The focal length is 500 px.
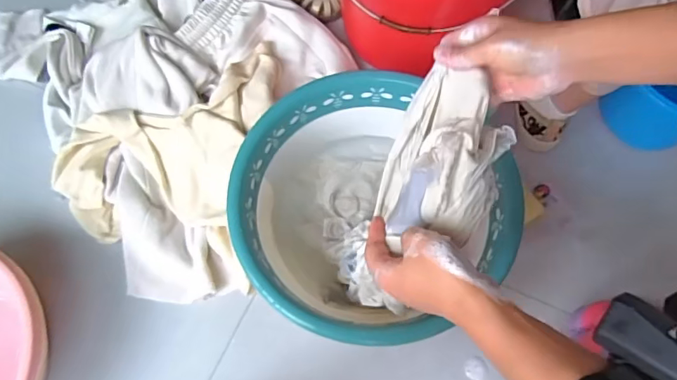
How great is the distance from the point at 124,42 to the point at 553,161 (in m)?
0.735

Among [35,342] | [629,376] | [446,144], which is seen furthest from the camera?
[35,342]

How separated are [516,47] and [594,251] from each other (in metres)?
0.474

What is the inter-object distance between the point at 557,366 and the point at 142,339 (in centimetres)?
58.5

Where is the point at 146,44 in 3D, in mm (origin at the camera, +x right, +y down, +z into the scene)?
(-298, -225, 769)

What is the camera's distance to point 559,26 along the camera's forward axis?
1.272ft

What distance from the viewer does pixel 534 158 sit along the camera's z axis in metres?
0.835

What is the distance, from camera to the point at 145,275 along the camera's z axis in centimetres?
71.9

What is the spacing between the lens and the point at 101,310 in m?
0.706

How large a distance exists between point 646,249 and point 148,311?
0.742 meters

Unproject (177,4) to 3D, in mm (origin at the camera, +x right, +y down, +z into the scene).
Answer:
(-279, -323, 862)

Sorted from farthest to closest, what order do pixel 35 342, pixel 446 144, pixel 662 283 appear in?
pixel 662 283, pixel 35 342, pixel 446 144

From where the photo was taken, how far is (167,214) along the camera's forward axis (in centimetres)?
75.5

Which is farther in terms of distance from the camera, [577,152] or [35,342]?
[577,152]

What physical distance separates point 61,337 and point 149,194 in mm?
231

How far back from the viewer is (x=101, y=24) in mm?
867

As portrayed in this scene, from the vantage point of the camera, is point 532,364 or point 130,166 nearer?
point 532,364

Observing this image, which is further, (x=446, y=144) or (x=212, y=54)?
(x=212, y=54)

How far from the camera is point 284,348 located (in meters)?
0.711

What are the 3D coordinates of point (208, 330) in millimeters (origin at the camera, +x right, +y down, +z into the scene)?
(-185, 200, 708)

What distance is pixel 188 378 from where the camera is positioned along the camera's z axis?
2.241 ft

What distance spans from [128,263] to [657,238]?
2.585 feet

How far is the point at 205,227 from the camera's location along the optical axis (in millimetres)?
719
